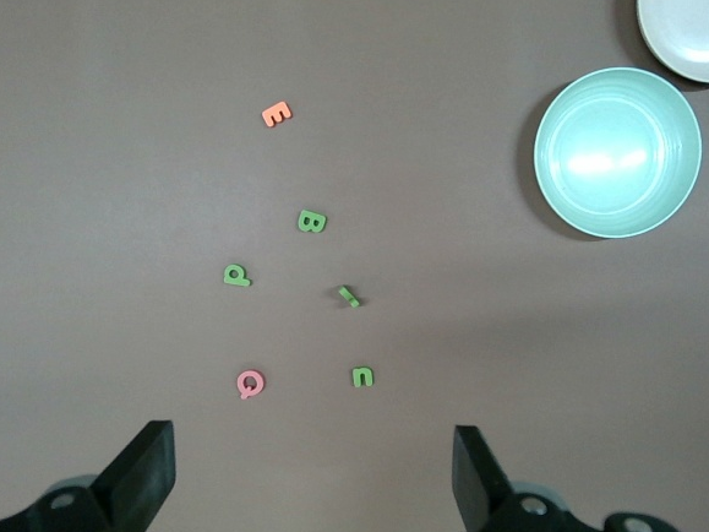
Measure how far point 606,155 and point 14,206 are from each other.
(A) 25.4 centimeters
(B) 73.2 centimeters
(C) 14.9 centimeters
(D) 43.1 centimeters
B
How far off is point 14,206 from whoever took this picture?
(A) 57.4 centimeters
(B) 113.6 centimeters
(C) 224.6 centimeters
A
Along the viewing direction, how far away is point 595,423?
(A) 124.6 centimeters
(B) 254.5 centimeters
(C) 61.0 centimeters
C
How far off is point 18,477 from whoever took this picture?
(A) 36.2 centimeters
(B) 99.0 centimeters
(C) 21.9 centimeters
(D) 59.9 centimeters
D
Are the camera and point 81,1 separated by more than 80 centimeters?
(A) Yes
(B) No
B
How far off is point 606,155 from whoever took this picture?
(A) 32.4 centimeters
(B) 18.0 centimeters
(C) 10.0 centimeters
(D) 58.2 centimeters
D
